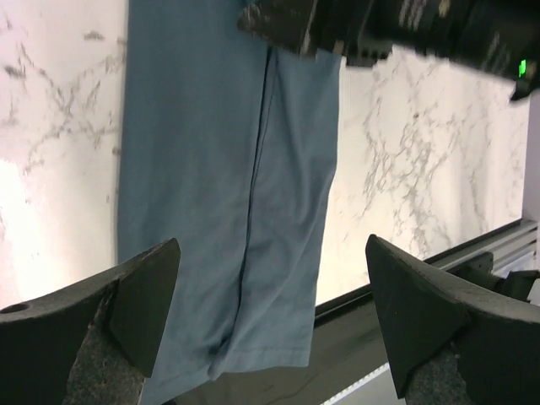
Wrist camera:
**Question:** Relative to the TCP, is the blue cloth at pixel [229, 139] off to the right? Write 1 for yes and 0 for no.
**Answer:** 0

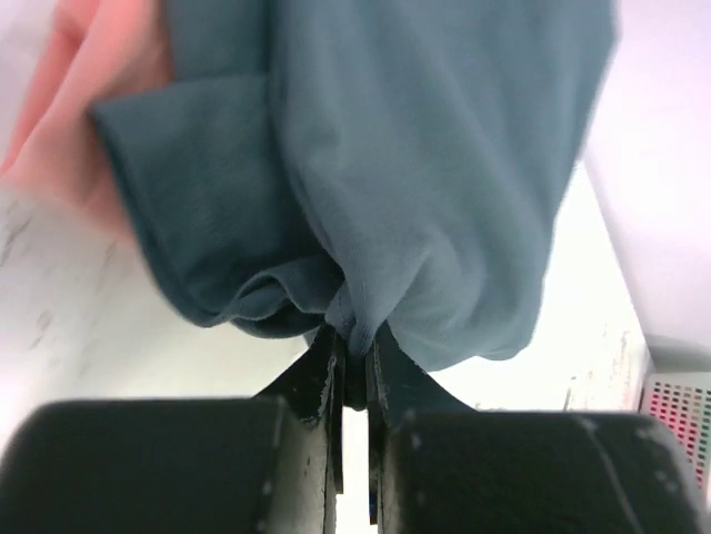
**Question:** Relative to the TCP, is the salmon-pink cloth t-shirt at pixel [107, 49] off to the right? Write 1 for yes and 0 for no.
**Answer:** 0

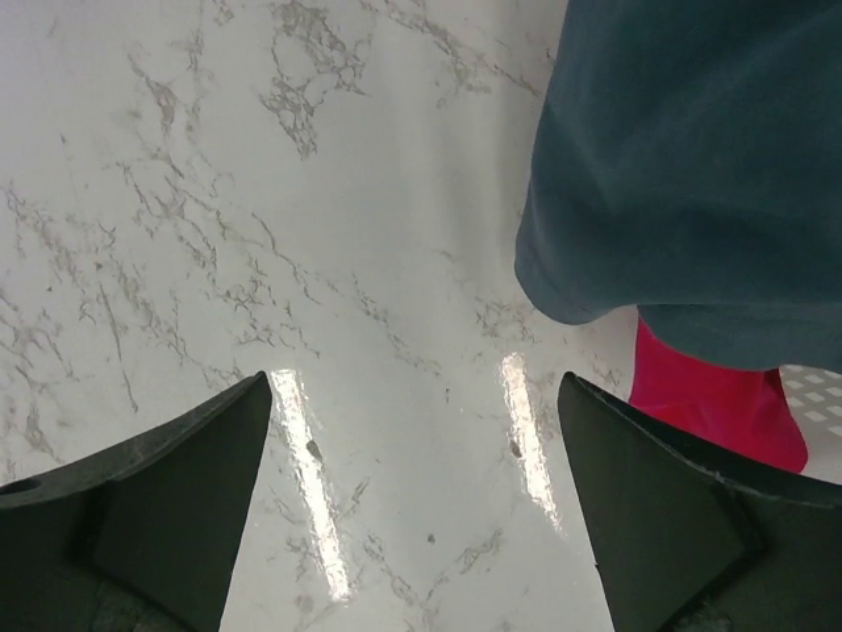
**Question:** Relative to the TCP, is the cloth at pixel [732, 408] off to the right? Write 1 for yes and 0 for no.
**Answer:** 1

